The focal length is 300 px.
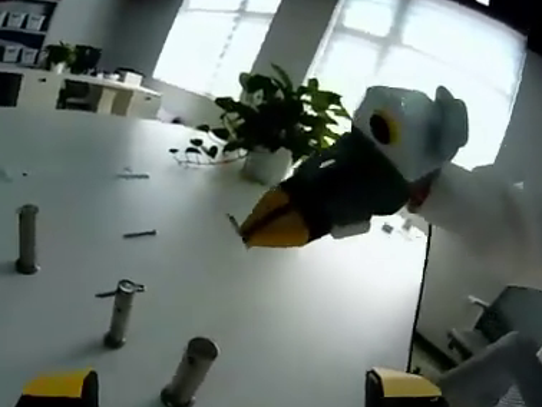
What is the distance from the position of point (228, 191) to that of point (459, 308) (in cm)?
224.2

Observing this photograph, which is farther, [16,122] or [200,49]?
[200,49]

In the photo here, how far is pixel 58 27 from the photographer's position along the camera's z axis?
3622mm

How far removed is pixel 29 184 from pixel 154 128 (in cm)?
78.1

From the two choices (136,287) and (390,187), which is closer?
(136,287)

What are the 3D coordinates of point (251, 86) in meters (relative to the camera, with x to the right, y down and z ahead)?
(-0.048, -0.351, 0.867)

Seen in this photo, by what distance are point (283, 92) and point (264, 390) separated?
806 millimetres

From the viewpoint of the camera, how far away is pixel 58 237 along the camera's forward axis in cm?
28.5

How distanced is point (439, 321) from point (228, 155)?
214.6cm

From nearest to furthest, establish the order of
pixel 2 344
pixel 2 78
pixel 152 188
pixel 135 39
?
pixel 2 344
pixel 152 188
pixel 2 78
pixel 135 39

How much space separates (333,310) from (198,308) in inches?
8.44

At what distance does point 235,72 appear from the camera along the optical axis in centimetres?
326.8

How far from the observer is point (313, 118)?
858mm

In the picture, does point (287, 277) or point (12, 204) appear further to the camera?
point (287, 277)

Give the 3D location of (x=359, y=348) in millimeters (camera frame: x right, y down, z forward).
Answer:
(122, 185, 356)

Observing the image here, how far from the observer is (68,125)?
69.9 centimetres

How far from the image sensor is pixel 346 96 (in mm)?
2590

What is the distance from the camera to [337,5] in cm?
250.0

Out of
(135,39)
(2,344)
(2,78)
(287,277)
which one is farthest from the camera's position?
(135,39)

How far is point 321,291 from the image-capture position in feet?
1.504

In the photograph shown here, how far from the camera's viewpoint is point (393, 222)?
1.513m

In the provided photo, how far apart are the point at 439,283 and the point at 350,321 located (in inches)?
84.97

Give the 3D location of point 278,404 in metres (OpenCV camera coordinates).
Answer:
(0.013, 0.173, 0.224)
